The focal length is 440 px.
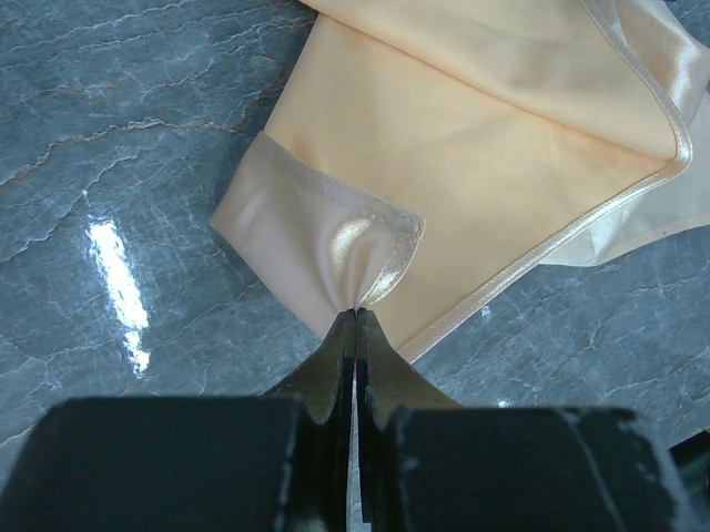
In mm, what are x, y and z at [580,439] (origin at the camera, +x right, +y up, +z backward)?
(16, -13, -32)

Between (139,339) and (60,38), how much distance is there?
0.126m

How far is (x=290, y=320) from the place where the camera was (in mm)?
217

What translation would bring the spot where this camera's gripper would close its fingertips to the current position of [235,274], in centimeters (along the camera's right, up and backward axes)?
(-5.7, 1.6, -5.5)

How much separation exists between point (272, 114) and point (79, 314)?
0.396 feet

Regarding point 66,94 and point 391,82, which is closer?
point 66,94

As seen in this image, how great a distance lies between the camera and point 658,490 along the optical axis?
30 millimetres

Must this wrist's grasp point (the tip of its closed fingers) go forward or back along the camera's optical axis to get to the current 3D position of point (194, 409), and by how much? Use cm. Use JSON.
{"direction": "back", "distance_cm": 11.5}

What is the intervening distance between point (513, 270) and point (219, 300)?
15.6cm

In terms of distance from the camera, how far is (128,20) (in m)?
0.173

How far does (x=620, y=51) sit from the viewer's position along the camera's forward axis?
228mm

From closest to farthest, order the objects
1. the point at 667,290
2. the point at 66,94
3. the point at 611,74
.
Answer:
the point at 66,94, the point at 611,74, the point at 667,290

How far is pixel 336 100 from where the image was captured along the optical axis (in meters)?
0.199

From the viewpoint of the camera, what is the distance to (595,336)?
292mm

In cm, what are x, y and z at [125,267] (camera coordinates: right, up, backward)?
(-10.2, 0.0, -18.8)

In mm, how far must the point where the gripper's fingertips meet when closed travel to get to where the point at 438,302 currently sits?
95

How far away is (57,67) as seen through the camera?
0.550ft

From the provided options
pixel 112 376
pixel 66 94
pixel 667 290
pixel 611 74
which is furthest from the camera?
pixel 667 290

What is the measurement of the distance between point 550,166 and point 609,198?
4.5cm

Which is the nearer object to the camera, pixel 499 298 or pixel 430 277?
pixel 430 277

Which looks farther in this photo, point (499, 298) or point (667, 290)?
point (667, 290)

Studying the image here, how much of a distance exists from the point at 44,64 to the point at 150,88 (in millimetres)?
37

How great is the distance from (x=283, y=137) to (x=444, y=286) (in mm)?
112

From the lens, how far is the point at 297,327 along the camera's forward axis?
0.219 metres

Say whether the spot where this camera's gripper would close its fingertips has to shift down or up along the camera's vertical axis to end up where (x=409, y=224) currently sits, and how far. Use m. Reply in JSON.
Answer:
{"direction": "up", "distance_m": 0.033}

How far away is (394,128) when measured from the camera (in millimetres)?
210

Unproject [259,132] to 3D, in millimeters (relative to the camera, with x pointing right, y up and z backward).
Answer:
(-45, 60, -193)
